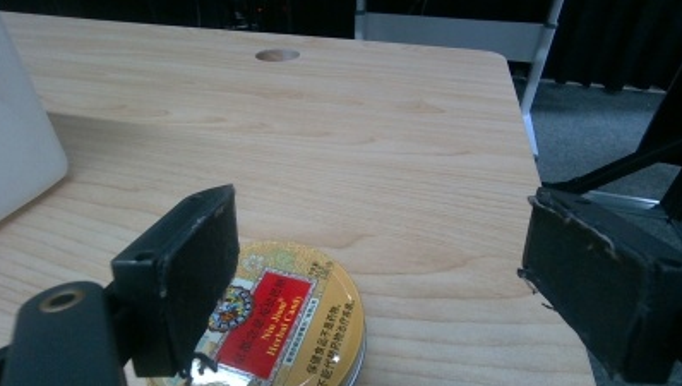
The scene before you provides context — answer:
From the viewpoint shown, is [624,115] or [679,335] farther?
[624,115]

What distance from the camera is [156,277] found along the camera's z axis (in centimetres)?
6.2

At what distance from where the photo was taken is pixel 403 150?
9.95 inches

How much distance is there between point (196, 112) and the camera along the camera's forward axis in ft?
0.972

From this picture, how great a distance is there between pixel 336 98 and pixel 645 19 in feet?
6.330

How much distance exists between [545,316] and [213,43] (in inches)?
17.52

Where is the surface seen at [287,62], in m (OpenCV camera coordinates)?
(-0.057, -0.138, 0.394)

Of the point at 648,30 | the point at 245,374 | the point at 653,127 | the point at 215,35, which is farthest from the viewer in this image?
the point at 648,30

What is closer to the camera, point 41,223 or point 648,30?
point 41,223

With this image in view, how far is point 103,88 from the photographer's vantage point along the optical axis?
1.097ft

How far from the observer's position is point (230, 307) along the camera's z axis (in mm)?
125

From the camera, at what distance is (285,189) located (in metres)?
0.217

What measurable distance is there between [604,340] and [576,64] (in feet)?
6.860

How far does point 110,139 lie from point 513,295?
26.9 cm

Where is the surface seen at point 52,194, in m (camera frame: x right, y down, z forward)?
(-0.163, 0.001, 0.210)

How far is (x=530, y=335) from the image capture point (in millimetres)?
143

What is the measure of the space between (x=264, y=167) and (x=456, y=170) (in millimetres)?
121

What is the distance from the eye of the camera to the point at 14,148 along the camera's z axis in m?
0.186

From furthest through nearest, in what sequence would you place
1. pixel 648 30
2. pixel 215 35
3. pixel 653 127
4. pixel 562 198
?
pixel 648 30, pixel 653 127, pixel 215 35, pixel 562 198

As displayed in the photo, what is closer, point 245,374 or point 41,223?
point 245,374

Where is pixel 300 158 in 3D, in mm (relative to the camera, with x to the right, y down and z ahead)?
(-26, -22, 243)

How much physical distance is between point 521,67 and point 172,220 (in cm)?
184.6

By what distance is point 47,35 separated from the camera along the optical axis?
47.0 centimetres
